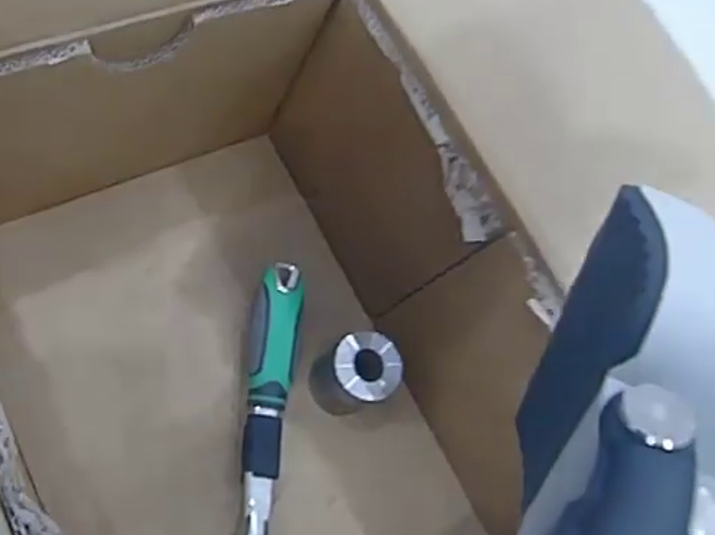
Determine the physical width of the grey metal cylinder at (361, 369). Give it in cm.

3.7 centimeters

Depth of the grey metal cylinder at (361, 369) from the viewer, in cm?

39.1 centimeters

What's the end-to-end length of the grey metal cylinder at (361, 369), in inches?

2.1 inches

